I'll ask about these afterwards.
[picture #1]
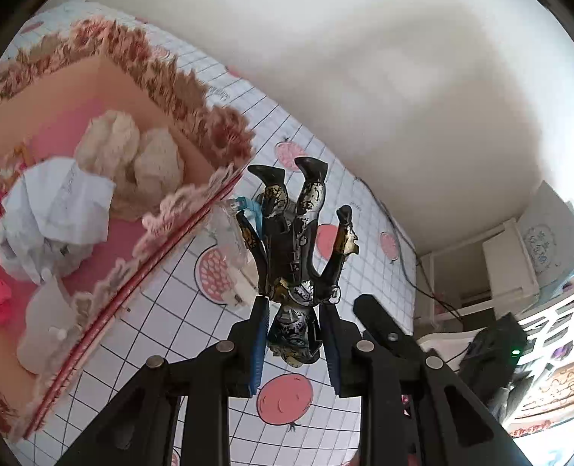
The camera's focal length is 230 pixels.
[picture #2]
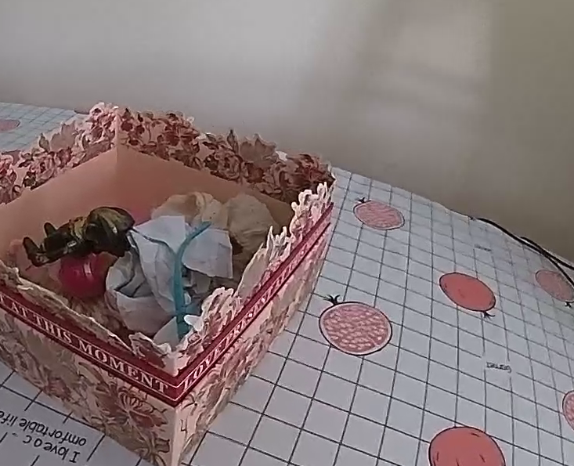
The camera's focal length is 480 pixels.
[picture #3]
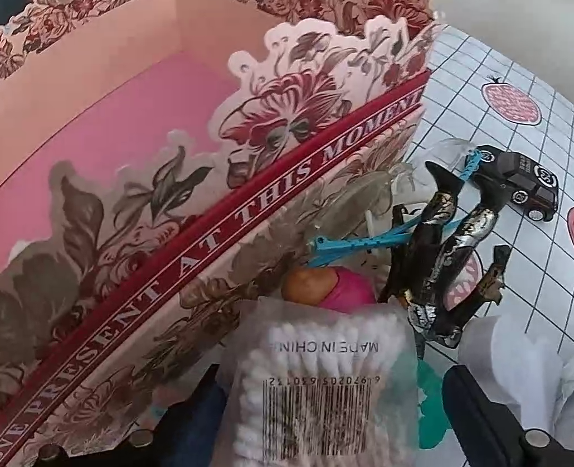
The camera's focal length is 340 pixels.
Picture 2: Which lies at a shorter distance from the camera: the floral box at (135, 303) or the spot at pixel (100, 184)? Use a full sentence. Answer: Of the floral box at (135, 303) and the spot at pixel (100, 184), the lower depth value goes to the floral box at (135, 303).
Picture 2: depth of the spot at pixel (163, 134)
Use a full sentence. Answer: In camera coordinates, the spot at pixel (163, 134) has a depth of 43.1 cm.
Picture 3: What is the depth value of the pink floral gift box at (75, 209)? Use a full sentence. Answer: The depth of the pink floral gift box at (75, 209) is 5.9 cm.
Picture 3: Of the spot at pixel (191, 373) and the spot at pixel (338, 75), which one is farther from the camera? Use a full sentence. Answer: Depth comparison of the spot at pixel (338, 75) and the spot at pixel (191, 373): the farther is the spot at pixel (191, 373).
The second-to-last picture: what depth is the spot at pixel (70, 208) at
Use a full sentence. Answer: The range from the camera to the spot at pixel (70, 208) is 42.2 cm.
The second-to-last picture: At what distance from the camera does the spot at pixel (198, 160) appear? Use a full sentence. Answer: The camera sees the spot at pixel (198, 160) at a depth of 42.8 cm.
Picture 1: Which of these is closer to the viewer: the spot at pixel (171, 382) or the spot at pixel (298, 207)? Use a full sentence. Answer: Of the spot at pixel (171, 382) and the spot at pixel (298, 207), nearest the camera position is the spot at pixel (171, 382).
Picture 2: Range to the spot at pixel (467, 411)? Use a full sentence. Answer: The spot at pixel (467, 411) appears at a camera distance of 37.3 cm.
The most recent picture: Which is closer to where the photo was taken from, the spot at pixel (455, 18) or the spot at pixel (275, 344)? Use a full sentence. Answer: For the spot at pixel (455, 18) versus the spot at pixel (275, 344), closer to the camera is the spot at pixel (275, 344).
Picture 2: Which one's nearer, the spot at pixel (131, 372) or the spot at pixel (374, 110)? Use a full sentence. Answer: Of the spot at pixel (131, 372) and the spot at pixel (374, 110), nearest the camera position is the spot at pixel (131, 372).
